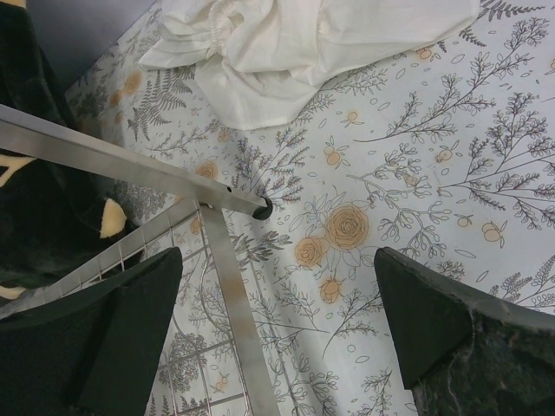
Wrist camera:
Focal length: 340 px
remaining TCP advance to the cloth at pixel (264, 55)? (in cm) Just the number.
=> 25.1
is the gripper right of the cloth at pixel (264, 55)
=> yes
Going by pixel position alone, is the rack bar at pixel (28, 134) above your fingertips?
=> yes
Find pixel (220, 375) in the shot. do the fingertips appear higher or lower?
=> higher
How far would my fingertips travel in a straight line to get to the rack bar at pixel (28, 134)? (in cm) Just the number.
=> 13.1
